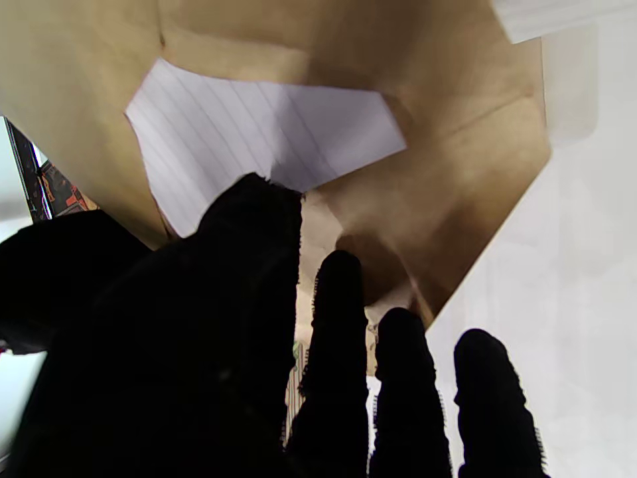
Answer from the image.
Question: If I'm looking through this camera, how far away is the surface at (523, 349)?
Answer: Around 45.5 centimetres.

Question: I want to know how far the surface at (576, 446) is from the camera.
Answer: Around 43.4 centimetres.

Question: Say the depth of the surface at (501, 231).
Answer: Around 44.8 centimetres.

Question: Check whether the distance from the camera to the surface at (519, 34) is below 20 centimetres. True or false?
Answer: False.

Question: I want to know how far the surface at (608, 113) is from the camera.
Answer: Around 36.1 centimetres.

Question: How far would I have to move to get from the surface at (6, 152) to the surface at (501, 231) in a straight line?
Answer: Around 341.1 centimetres.

